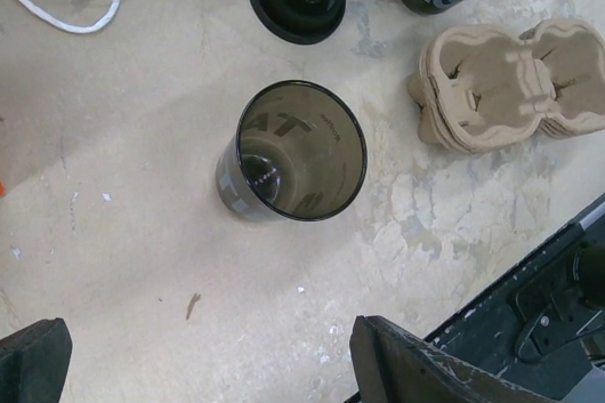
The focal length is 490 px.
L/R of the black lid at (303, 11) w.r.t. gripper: right
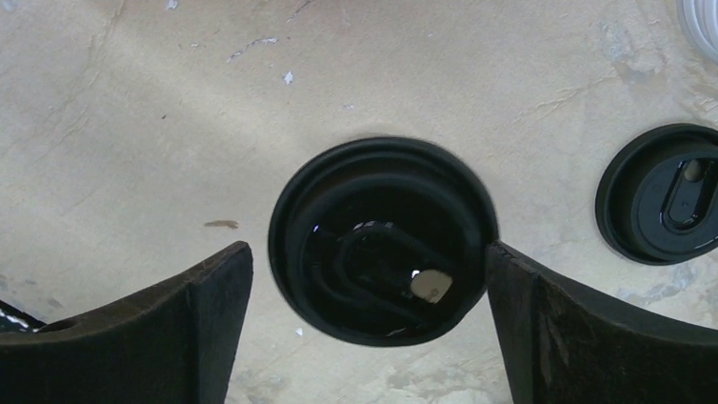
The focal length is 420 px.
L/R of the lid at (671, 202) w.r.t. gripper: right
